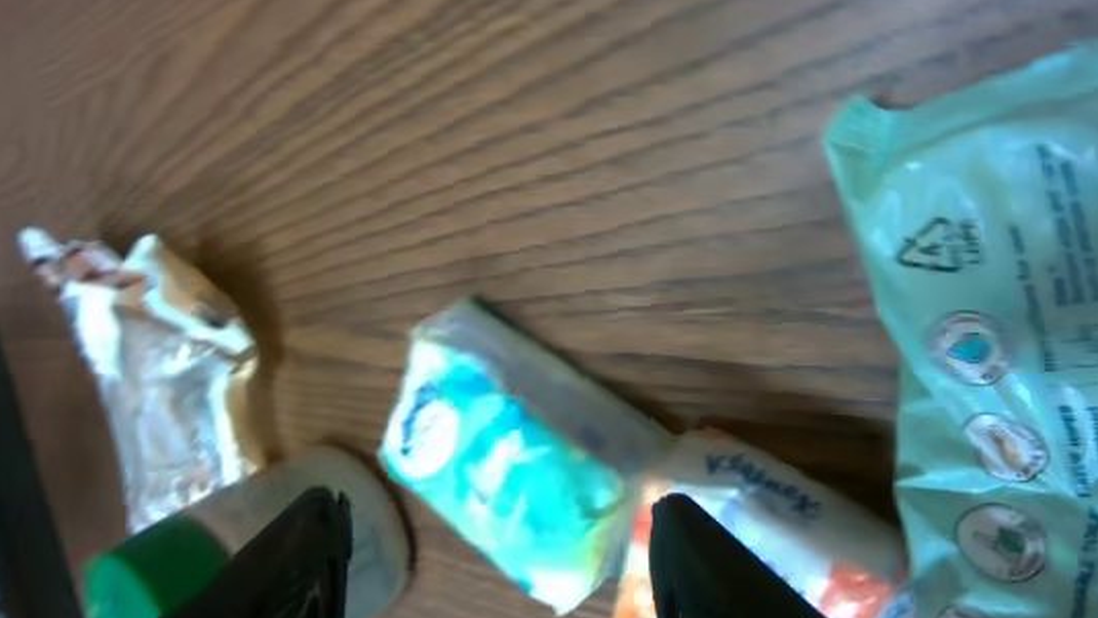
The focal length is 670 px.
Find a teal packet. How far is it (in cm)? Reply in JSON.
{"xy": [516, 446], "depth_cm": 15.8}
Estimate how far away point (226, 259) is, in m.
0.276
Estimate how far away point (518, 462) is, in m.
0.158
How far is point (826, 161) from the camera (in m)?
0.134
